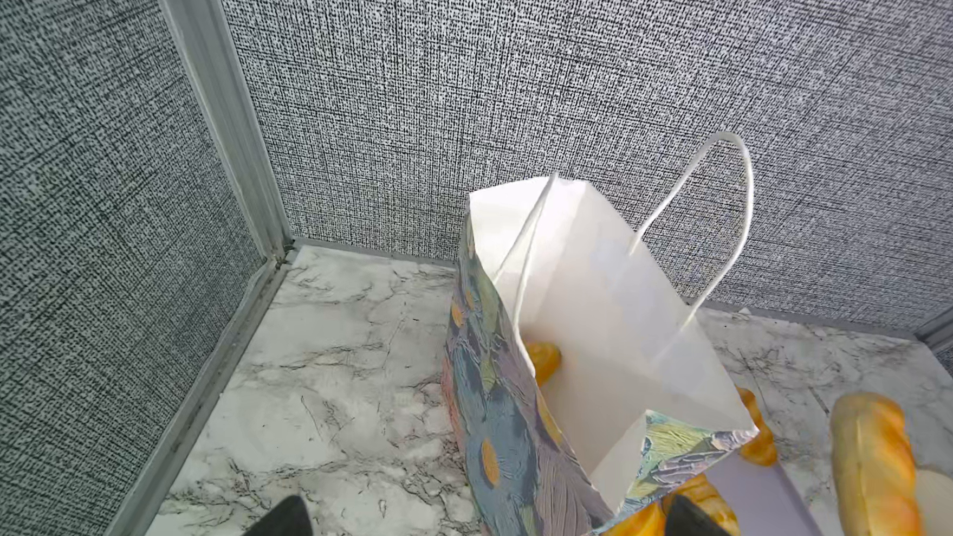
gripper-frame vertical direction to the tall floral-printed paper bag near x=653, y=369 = down
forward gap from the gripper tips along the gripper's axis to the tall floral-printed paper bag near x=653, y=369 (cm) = 15
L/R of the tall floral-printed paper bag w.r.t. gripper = right
